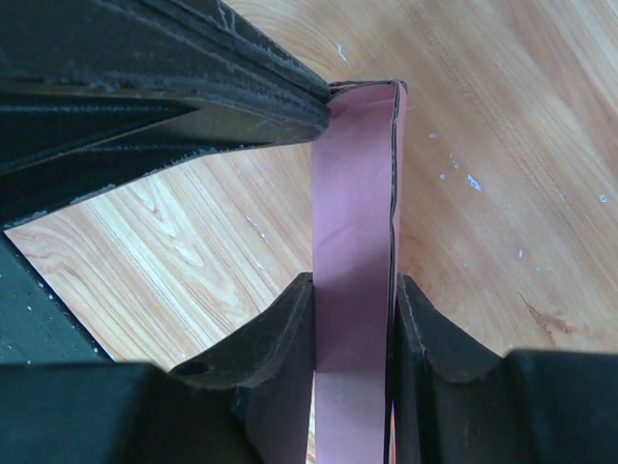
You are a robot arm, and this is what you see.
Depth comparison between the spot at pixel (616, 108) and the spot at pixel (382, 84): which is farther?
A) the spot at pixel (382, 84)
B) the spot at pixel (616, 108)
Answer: B
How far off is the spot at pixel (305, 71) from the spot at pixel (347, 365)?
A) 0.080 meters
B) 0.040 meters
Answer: A
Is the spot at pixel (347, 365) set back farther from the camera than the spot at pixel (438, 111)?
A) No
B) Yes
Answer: A
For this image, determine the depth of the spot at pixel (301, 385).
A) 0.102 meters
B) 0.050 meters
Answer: A
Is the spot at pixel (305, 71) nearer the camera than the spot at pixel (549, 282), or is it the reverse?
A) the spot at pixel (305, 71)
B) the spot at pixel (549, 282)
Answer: A
